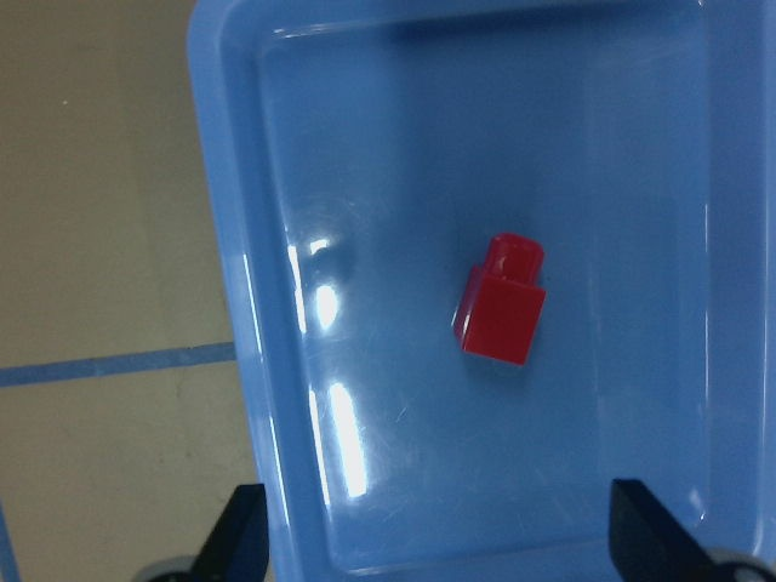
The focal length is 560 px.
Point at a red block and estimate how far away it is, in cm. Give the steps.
Pixel: (497, 315)
Endpoints: (485, 355), (521, 237)
Size in the image = √((521 - 485)² + (355 - 237)²) = 123 px
Actual size ≈ 5.8 cm
Depth = focal length × actual size / size in the image = 560 × 5.8 / 123 = 26.4 cm
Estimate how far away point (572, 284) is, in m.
0.290
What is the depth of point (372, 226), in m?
0.279
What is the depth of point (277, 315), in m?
0.272
